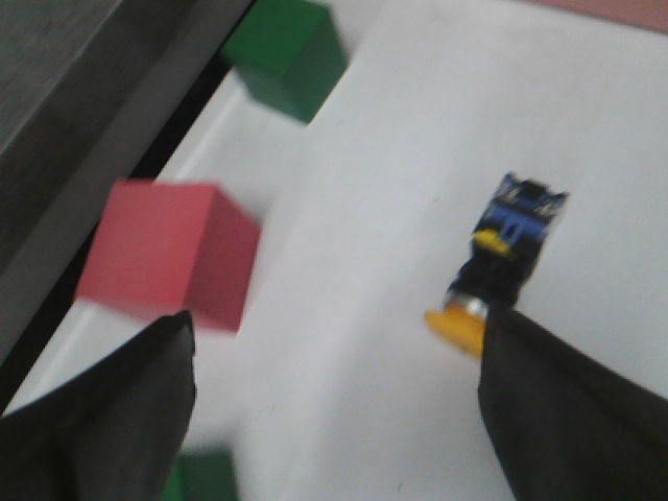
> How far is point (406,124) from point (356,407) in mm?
161 mm
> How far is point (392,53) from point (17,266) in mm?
251 mm
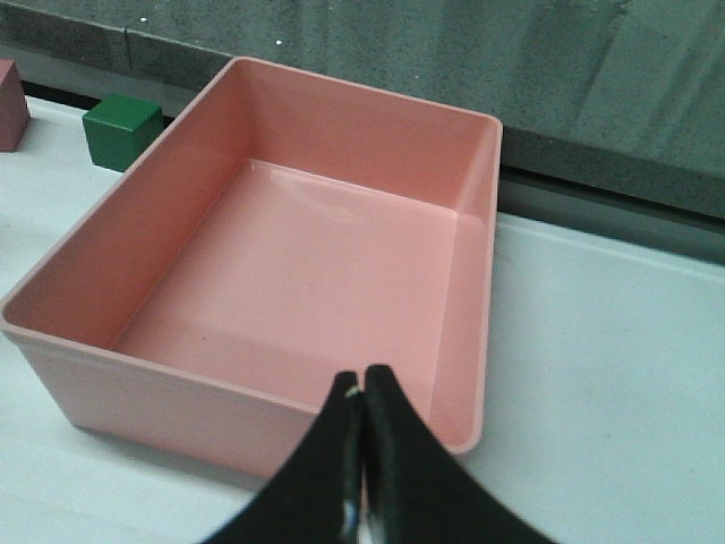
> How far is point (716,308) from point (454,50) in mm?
356 mm
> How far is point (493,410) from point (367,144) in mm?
260 mm
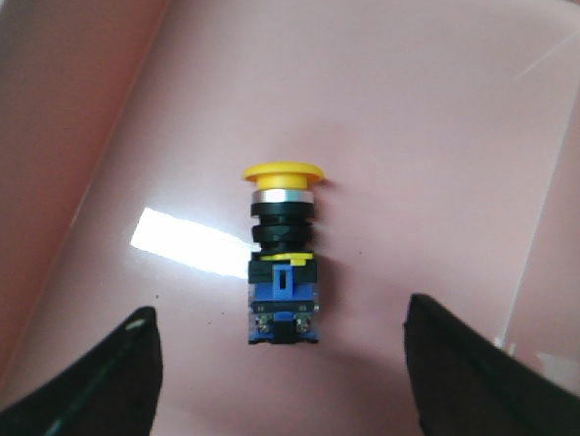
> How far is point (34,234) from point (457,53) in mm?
226 mm
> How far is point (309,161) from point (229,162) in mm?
41 mm
